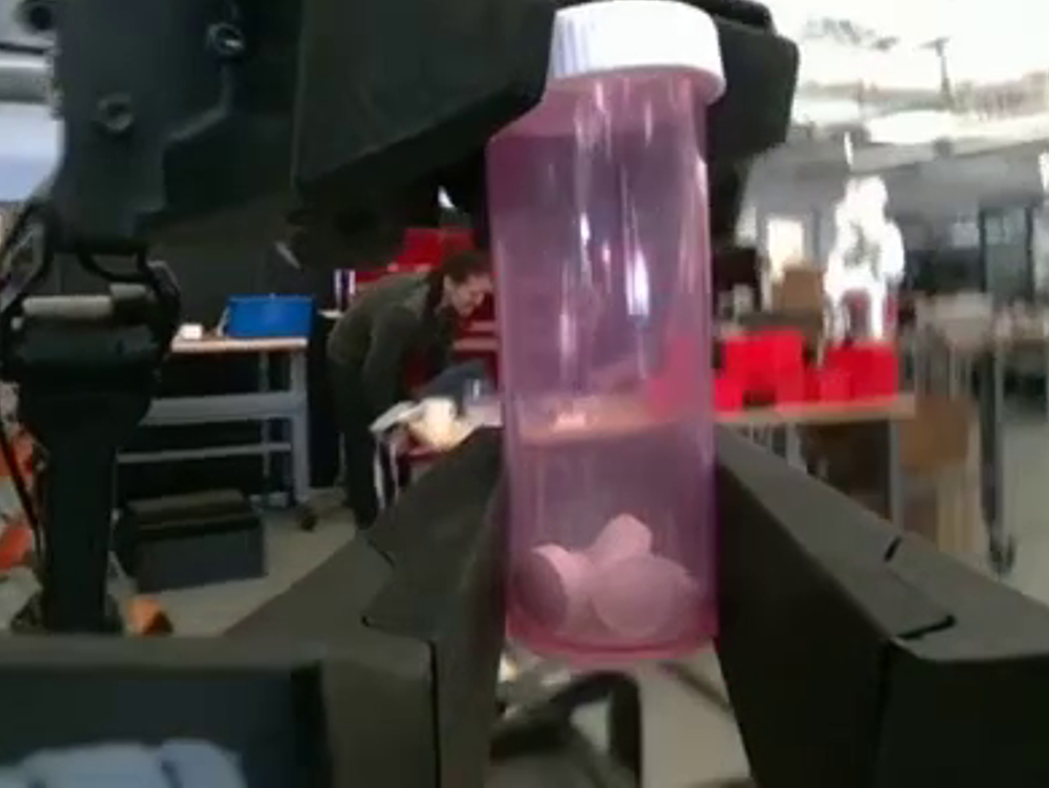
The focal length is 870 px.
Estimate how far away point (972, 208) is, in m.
4.920
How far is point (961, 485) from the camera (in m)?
3.426
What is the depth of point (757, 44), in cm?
9.5
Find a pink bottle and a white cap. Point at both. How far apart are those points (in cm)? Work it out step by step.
Pink bottle: at (598, 173), depth ~ 8.9 cm
White cap: at (628, 33), depth ~ 8.6 cm
Gap across the image ~ 1.4 cm
Depth gap = 8.9 - 8.6 = 0.3 cm
Straight-line distance = sqrt(gap across the image**2 + depth gap**2) = sqrt(1.4**2 + 0.3**2) = 1.4 cm
